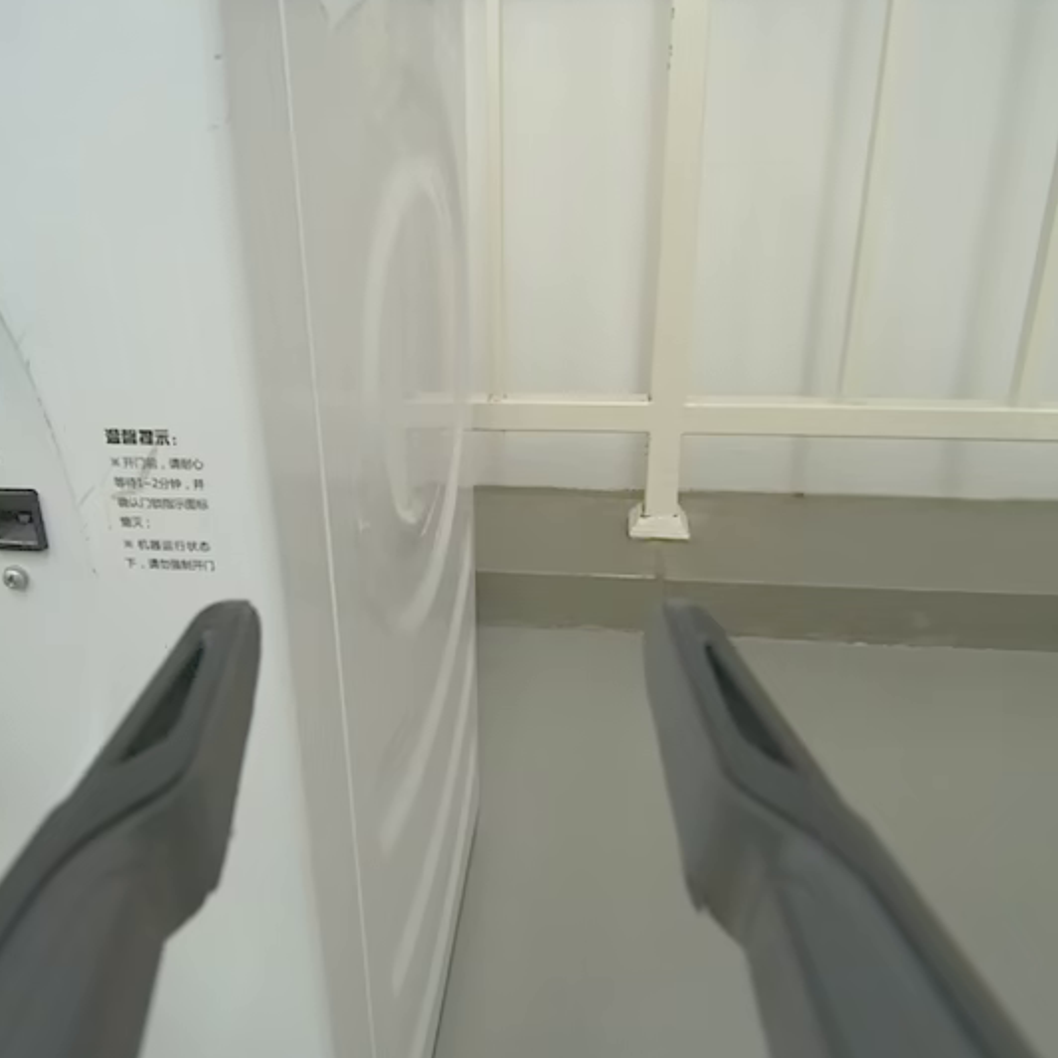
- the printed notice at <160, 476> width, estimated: 31mm.
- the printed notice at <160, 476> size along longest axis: 46mm.
